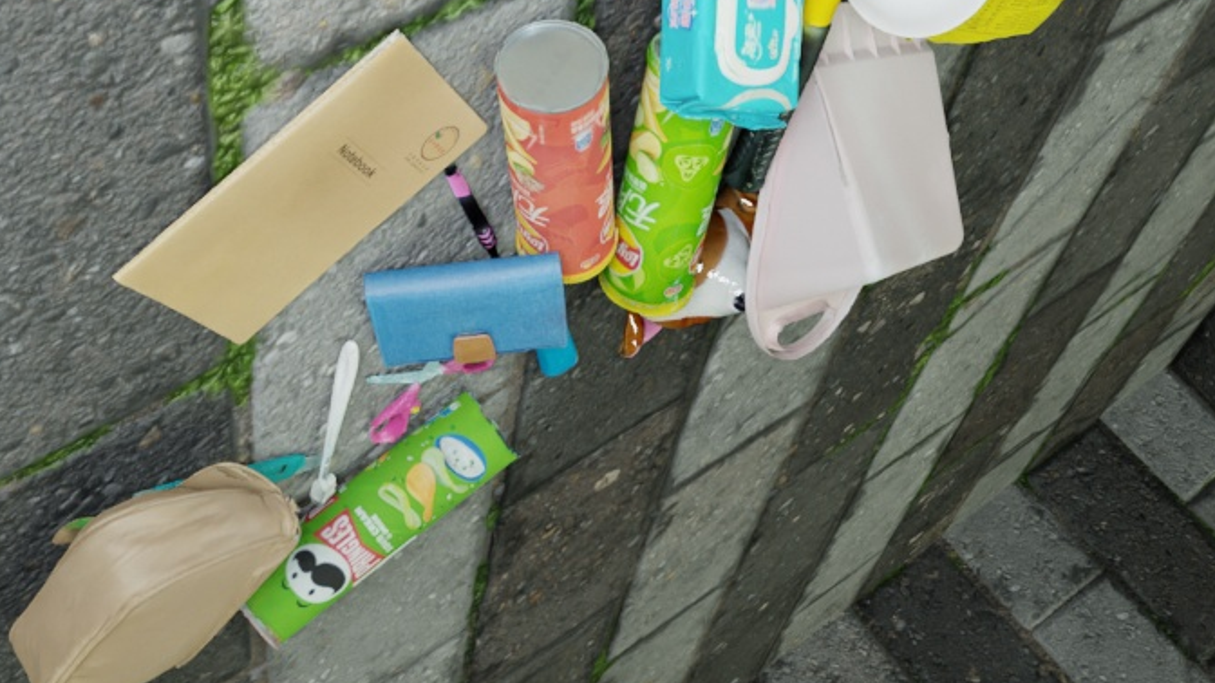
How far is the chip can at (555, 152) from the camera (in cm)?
107.8
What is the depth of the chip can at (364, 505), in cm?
129.2
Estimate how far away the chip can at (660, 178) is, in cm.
116.3
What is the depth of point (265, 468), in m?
1.157
